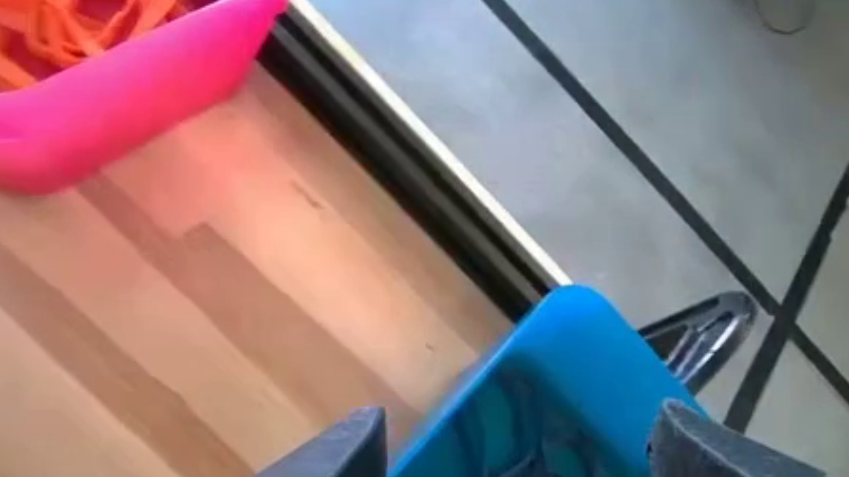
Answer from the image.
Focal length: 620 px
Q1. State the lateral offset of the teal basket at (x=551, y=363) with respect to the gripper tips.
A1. right: 2.4 centimetres

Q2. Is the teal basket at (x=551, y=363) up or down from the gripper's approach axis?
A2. down

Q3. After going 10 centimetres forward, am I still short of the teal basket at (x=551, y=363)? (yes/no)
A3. yes

